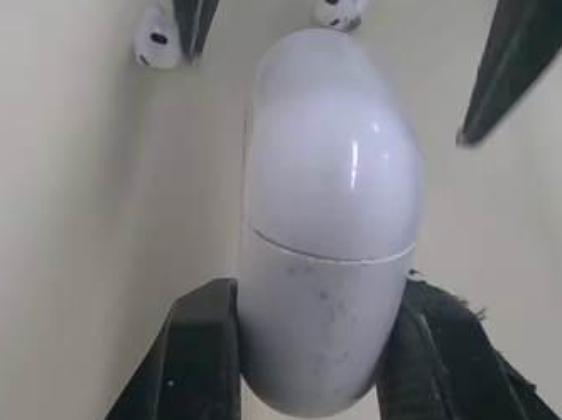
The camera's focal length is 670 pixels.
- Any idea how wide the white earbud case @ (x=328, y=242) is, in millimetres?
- approximately 19 millimetres
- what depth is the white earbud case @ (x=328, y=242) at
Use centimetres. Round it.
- approximately 7 centimetres
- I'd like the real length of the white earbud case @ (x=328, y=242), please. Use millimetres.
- approximately 48 millimetres
